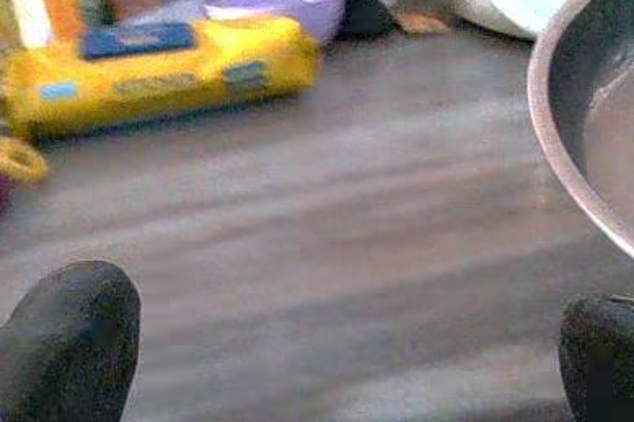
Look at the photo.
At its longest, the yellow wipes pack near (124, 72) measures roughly 23.2 centimeters.
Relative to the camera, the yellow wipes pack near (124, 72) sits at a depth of 48.1 centimeters.
